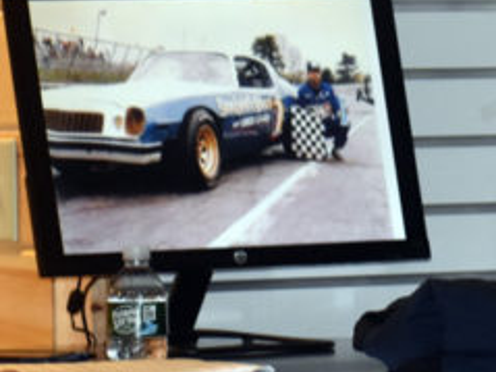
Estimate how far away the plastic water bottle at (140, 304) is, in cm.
458.2
